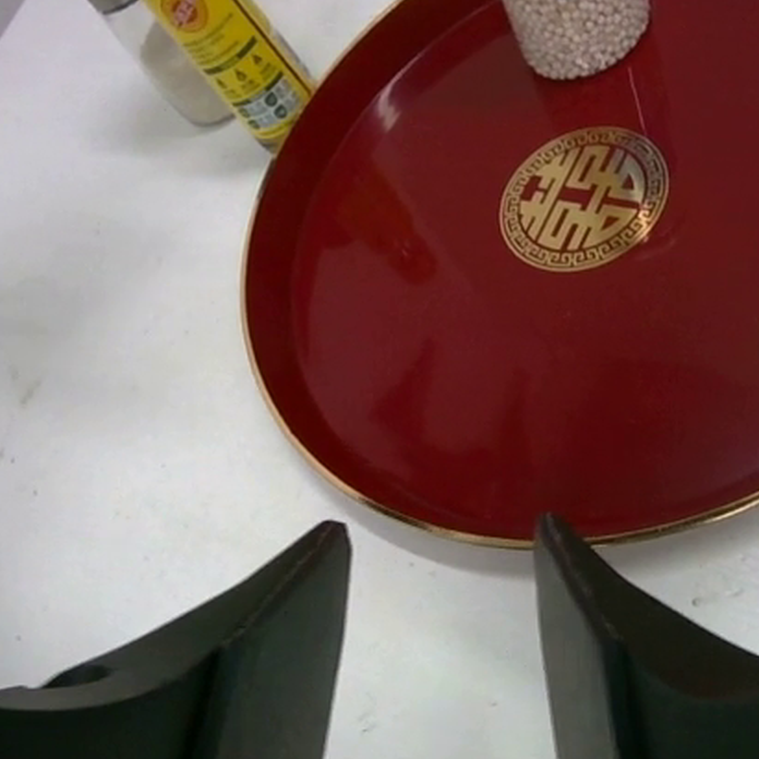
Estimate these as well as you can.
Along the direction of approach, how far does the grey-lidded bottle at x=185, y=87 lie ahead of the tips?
32.7 cm
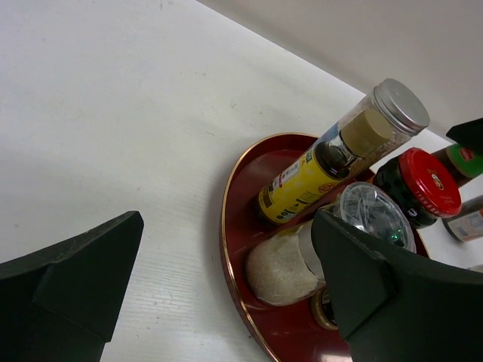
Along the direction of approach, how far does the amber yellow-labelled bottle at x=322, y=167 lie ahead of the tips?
7.7 cm
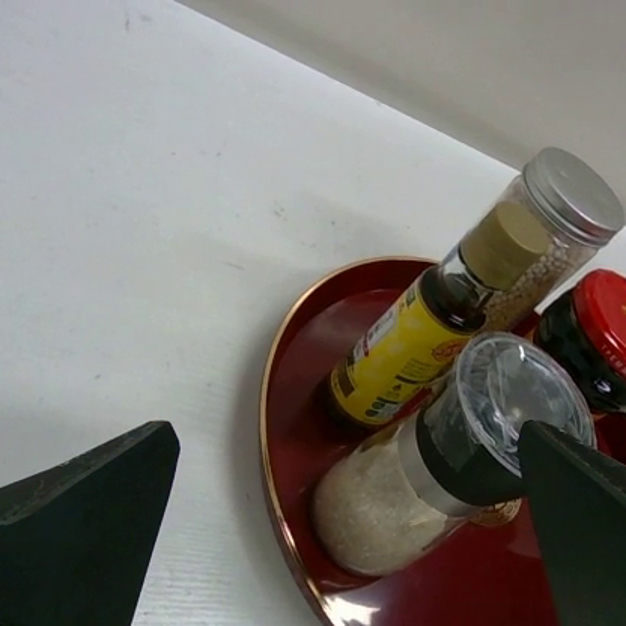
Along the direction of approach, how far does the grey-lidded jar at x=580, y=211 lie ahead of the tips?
15.5 cm
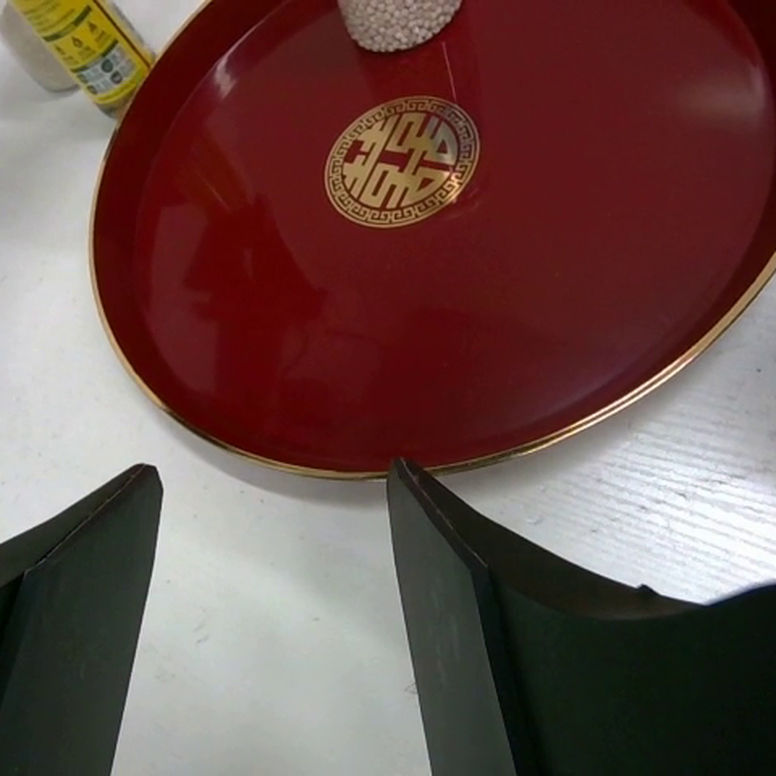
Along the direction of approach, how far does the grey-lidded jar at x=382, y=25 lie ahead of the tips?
23.8 cm
